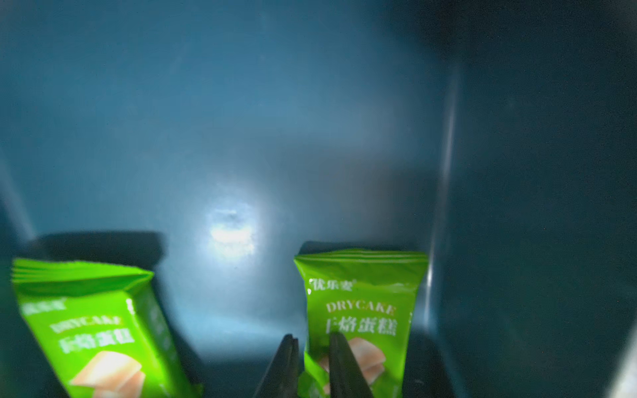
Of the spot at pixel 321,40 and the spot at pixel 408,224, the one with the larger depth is the spot at pixel 408,224.
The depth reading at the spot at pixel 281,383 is 6.6 cm.
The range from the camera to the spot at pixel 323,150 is 9.6 cm.
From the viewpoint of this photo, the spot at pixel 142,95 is 8.9 cm away.
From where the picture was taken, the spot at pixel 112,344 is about 8.7 cm away.
